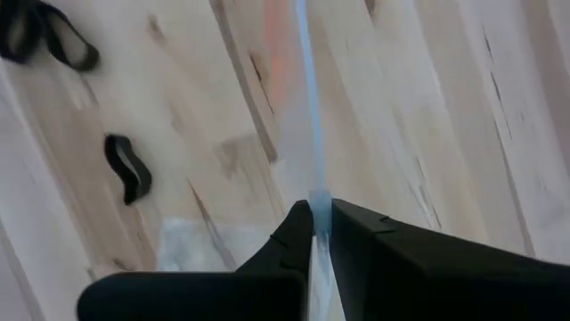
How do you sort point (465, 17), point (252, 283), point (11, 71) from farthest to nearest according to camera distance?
point (465, 17) → point (11, 71) → point (252, 283)

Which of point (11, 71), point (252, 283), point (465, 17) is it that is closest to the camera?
point (252, 283)

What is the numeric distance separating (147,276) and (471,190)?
308 millimetres

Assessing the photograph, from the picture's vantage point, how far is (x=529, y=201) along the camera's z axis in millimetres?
281

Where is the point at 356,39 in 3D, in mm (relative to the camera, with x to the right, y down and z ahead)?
(63, -109, 256)

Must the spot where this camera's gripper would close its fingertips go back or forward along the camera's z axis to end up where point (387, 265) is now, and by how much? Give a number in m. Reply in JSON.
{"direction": "back", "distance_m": 0.052}

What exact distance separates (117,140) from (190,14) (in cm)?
12.0

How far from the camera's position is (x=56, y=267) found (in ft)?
0.770

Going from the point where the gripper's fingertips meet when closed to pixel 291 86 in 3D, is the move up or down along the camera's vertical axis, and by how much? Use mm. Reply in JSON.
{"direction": "up", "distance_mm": 84}

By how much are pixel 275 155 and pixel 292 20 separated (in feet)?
0.388

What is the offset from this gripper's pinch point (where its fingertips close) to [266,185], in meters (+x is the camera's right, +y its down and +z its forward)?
(-0.028, 0.002, 0.142)

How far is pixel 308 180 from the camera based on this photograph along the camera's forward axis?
0.837 ft

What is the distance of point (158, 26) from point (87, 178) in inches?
5.46

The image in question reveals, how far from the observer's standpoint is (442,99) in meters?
0.267

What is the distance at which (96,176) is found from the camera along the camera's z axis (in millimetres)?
236

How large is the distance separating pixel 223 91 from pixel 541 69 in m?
0.305

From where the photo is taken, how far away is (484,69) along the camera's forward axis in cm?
27.1

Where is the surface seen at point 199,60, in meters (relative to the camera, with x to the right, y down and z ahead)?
(-0.074, -0.086, 0.242)

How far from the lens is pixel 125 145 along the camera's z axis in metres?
0.231

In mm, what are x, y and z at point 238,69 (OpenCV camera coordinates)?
(-41, -78, 246)

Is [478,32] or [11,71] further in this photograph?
[478,32]

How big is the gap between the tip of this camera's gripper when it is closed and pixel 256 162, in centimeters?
14.7

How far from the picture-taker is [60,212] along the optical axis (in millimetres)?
234

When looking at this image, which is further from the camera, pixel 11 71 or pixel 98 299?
pixel 11 71

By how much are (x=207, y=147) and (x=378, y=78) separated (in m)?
0.163

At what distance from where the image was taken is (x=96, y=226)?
0.778 ft

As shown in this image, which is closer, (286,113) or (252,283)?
(252,283)
